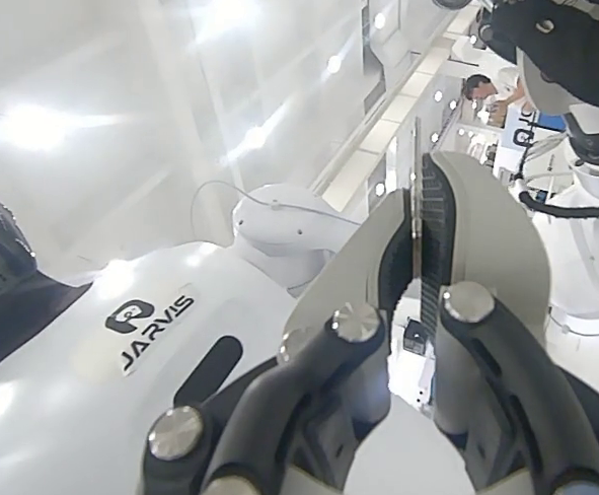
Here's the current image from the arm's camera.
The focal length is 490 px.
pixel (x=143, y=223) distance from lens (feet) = 14.0
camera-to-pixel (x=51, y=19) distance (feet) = 10.7
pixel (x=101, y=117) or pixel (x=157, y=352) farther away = pixel (x=101, y=117)
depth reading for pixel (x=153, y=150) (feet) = 13.5
